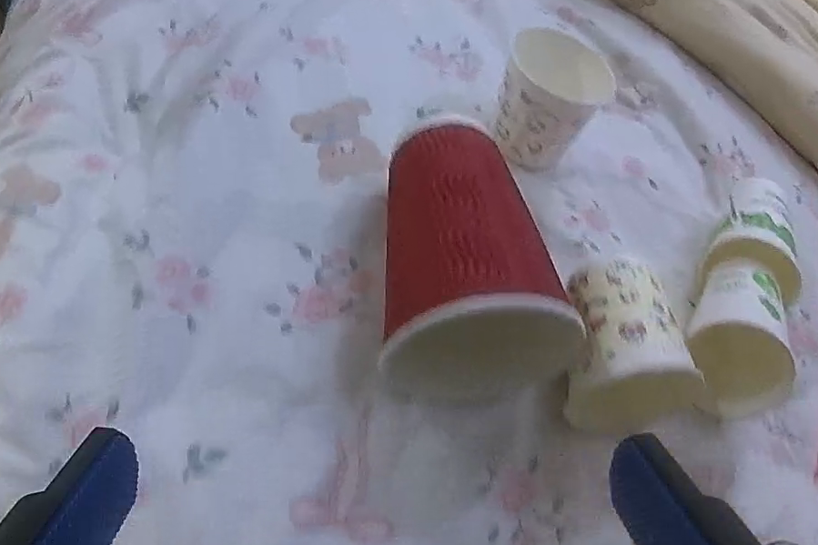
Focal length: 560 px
For a vector drawn from the small patterned paper cup @ column 629, row 343 to the red ribbed paper cup @ column 469, row 257 in image coordinates, does its horizontal component point left or right?

Left.

Quick one: tapping the small patterned paper cup @ column 629, row 343 to move it farther from the red ribbed paper cup @ column 469, row 257. right or left side, as seen in the image?

Left.

